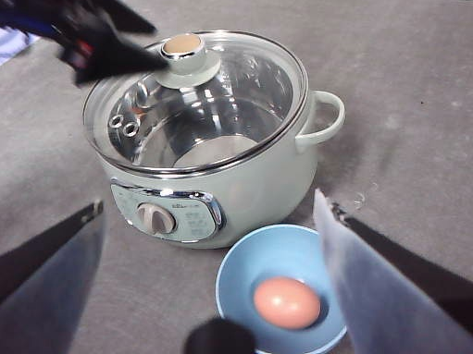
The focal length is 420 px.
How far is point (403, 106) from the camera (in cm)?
55.0
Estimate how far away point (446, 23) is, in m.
0.661
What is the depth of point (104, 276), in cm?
45.5
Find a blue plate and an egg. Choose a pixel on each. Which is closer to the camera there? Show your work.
Blue plate: pixel (277, 250), depth ≈ 40.2 cm
Egg: pixel (285, 302), depth ≈ 36.1 cm
Depths: 36.1 < 40.2
Closer: egg
